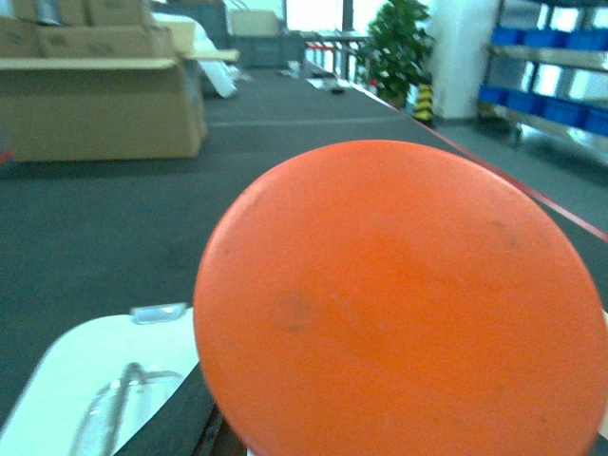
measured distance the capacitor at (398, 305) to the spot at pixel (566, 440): 0.03 m.
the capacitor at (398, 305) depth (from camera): 0.06 m.
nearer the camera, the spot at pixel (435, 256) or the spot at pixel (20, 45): The spot at pixel (435, 256).
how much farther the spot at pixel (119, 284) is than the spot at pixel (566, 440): 0.51 m.
